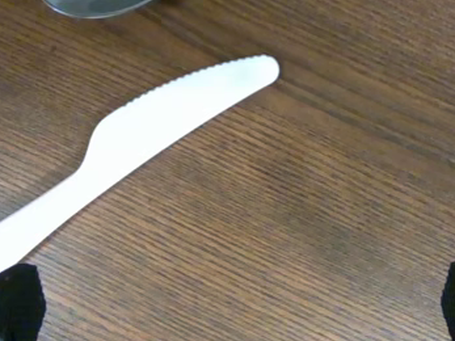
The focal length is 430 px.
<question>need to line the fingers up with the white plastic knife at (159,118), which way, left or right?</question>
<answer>That's left.</answer>
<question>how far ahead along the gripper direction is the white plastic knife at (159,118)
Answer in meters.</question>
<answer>About 0.076 m along the axis.</answer>
